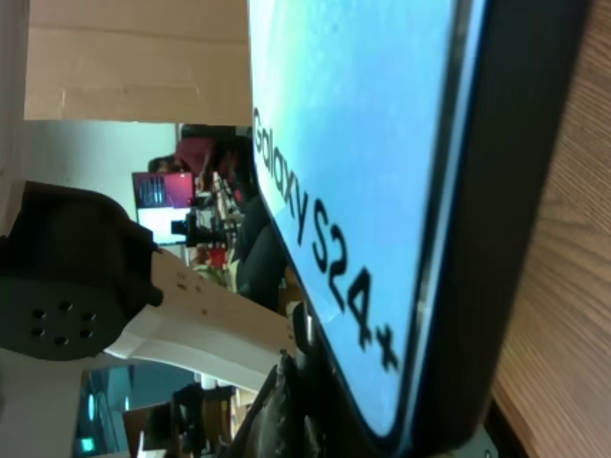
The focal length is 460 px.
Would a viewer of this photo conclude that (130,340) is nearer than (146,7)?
Yes

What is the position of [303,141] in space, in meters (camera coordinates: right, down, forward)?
(0.000, -0.012, 0.062)

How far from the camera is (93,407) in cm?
431.9

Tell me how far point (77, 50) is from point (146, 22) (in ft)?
0.400

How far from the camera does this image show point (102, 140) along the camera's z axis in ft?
12.392

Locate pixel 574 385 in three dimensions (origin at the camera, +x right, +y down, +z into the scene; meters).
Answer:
(0.201, 0.117, 0.336)

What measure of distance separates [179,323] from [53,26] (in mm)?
652

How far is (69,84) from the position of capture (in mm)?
784

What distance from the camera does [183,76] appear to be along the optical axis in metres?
0.791

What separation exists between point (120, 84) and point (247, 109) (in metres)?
0.215

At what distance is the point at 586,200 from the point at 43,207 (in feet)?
1.146

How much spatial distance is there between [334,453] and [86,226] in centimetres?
24.3

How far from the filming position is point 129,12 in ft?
2.405

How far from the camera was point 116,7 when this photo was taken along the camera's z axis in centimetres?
72.8

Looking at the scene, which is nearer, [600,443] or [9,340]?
[9,340]

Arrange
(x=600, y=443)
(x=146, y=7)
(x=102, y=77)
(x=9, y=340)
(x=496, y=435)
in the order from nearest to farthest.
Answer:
(x=9, y=340), (x=600, y=443), (x=496, y=435), (x=146, y=7), (x=102, y=77)

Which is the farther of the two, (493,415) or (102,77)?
(102,77)

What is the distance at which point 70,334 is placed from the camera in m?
0.259

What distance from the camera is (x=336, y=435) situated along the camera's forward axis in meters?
0.066

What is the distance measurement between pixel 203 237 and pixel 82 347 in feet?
10.502

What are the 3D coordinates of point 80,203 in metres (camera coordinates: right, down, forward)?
(-0.132, -0.015, 0.278)

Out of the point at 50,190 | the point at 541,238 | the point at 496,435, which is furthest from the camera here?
the point at 496,435

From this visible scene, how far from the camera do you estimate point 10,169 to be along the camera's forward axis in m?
0.233
